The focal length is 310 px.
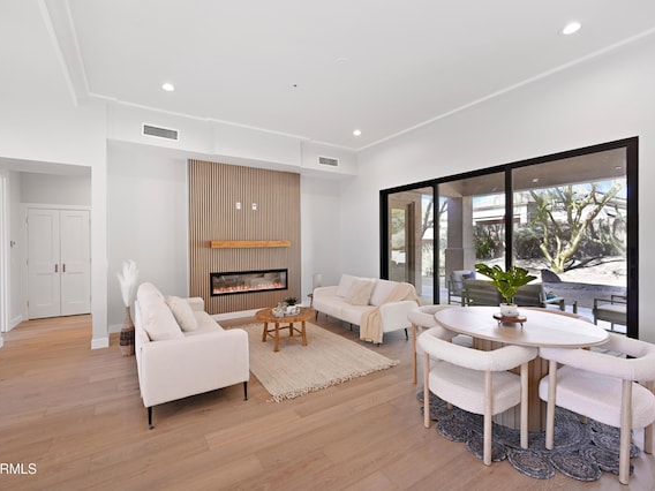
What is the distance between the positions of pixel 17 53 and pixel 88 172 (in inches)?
70.4

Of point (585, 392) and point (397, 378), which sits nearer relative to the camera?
point (585, 392)

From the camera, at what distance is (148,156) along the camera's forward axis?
519 cm

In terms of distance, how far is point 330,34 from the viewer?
116 inches

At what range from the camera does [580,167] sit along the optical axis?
3655 millimetres

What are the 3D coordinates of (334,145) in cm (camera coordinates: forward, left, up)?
(640, -15, 205)

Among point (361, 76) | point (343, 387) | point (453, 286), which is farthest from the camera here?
point (453, 286)

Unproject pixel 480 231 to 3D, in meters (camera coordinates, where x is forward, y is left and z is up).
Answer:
(4.72, -2.30, 0.22)

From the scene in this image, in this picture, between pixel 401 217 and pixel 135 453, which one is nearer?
pixel 135 453

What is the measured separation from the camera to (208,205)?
18.4 feet

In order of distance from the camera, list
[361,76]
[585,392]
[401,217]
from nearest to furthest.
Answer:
[585,392]
[361,76]
[401,217]

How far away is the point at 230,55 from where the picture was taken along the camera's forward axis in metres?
3.27

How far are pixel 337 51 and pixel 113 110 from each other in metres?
3.35

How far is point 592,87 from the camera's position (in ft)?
11.2

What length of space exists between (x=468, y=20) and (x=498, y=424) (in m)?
3.43

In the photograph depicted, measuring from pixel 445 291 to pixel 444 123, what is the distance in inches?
107

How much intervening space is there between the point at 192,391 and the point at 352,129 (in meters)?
4.66

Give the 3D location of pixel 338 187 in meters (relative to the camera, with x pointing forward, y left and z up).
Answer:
(7.34, -0.25, 1.37)

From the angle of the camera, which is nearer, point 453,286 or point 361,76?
point 361,76

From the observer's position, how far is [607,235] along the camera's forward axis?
11.4 feet

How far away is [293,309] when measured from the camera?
4171 mm

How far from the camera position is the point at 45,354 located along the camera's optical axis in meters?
3.94

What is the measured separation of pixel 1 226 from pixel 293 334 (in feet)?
15.5
